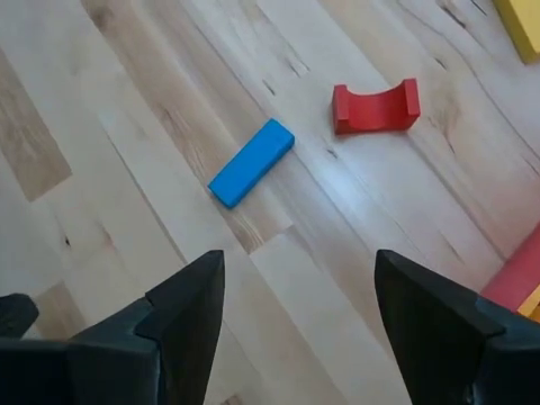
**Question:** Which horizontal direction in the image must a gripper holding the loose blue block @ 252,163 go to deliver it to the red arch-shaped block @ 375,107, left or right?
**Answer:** right

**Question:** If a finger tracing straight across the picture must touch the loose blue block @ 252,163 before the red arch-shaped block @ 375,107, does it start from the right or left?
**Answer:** left

